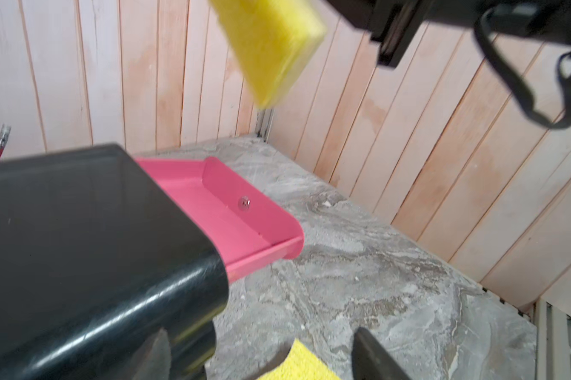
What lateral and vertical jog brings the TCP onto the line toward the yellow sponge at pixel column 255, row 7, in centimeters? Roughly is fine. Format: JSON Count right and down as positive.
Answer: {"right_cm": 0, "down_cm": -10}
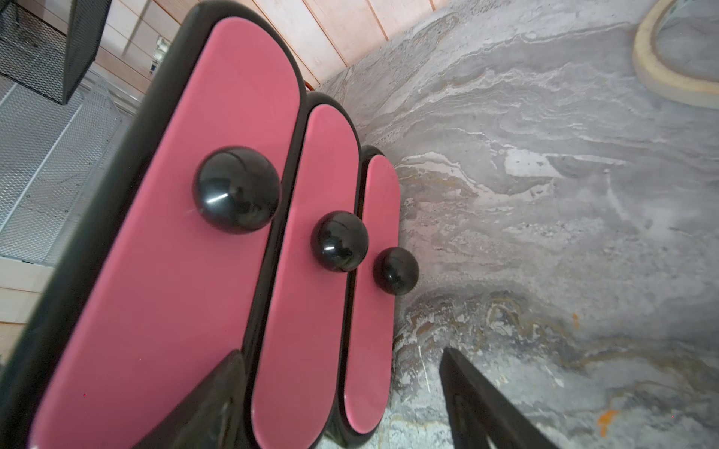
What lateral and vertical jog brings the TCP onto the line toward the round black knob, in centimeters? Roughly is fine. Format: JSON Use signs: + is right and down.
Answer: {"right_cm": -4, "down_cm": -6}
